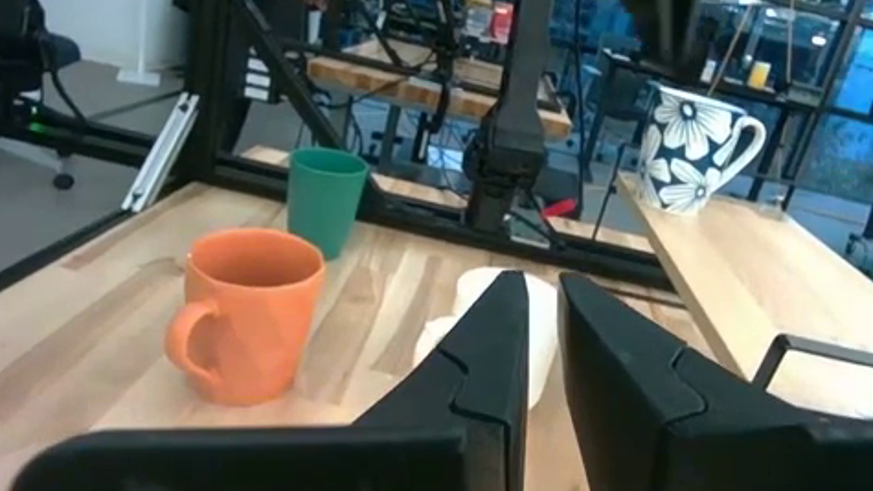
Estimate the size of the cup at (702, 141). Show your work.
Real size ≈ 10.7 cm
Opposite edges: (681, 212), (715, 99)
Apparent size = √((715 - 681)² + (212 - 99)²) = 118 px
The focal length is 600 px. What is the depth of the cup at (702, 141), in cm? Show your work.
Distance from the camera = focal length · real size / apparent size = 600 · 10.7 / 118 = 54.4 cm
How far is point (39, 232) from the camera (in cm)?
207.9
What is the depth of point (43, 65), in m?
0.71
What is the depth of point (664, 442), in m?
0.06
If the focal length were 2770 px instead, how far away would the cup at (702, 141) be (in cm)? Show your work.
Distance from the camera = focal length · real size / apparent size = 2770 · 10.7 / 118 = 251.2 cm
